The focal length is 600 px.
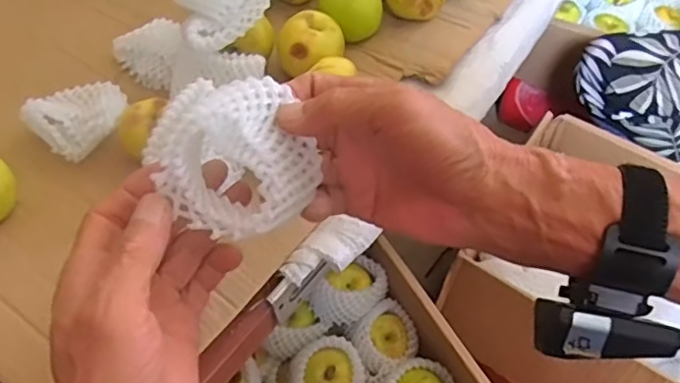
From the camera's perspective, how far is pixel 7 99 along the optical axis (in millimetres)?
574

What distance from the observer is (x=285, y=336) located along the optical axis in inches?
26.05

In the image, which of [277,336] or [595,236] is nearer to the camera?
[595,236]

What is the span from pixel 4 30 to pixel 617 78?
2.387ft

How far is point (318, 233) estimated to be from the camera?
47.3 centimetres

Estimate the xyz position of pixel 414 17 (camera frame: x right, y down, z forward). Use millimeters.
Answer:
(76, -179, 615)

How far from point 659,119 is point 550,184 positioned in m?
0.563

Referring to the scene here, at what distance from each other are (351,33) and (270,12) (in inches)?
3.93

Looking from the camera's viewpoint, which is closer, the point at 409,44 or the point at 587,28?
the point at 409,44

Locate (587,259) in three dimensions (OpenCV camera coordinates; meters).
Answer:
(0.123, 0.034, 0.299)

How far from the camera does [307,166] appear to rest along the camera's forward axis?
33.1 centimetres

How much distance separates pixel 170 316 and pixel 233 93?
12.7cm

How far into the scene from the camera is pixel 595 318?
315 millimetres

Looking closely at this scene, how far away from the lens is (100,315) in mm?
264

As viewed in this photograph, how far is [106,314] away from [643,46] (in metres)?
0.732

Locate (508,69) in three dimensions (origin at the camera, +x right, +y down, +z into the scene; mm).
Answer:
(171, -124, 609)

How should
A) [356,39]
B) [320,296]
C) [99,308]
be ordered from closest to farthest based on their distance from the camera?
[99,308], [356,39], [320,296]

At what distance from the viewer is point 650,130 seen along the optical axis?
0.772m

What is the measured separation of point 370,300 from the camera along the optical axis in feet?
2.201

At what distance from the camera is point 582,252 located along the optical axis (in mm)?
298

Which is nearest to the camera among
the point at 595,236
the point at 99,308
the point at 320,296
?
the point at 99,308

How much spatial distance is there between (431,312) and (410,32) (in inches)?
11.58

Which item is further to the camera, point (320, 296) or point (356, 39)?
point (320, 296)
